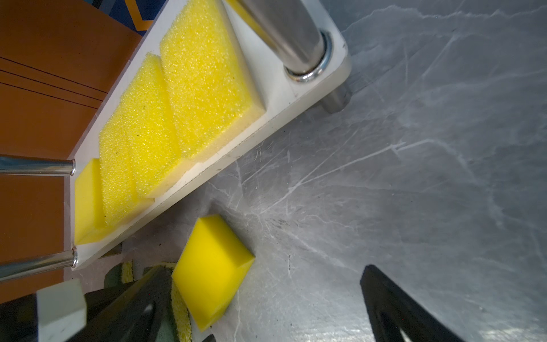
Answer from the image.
**In the wrist camera's image, what's the vertical gap between the yellow rectangular foam sponge near (213, 95) and the gripper's pointing direction, in centimeters?**
6.9 cm up

**Left or right of the gripper: the yellow rectangular foam sponge near (213, 95)?**
Left

**Tell me the along-axis distance from the gripper's tips to the yellow rectangular foam sponge near (213, 95). In centimeters, please.**
7.3 cm

